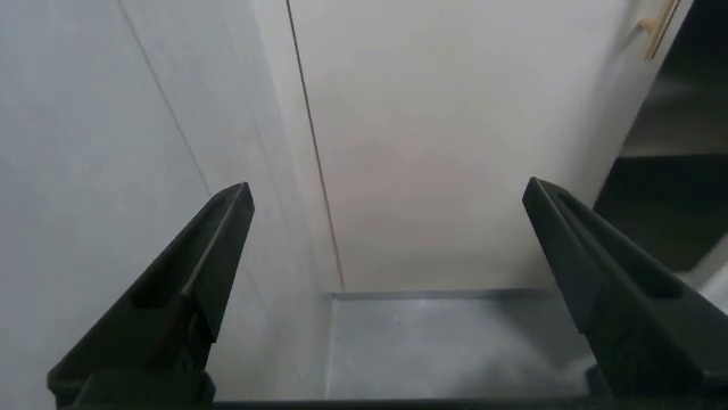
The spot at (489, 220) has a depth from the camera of 58.3 cm.
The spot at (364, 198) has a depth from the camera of 55.2 cm.
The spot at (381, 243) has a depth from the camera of 62.2 cm.
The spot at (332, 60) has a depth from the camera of 40.9 cm.
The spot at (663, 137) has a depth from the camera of 47.7 cm.
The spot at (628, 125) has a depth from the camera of 46.4 cm.
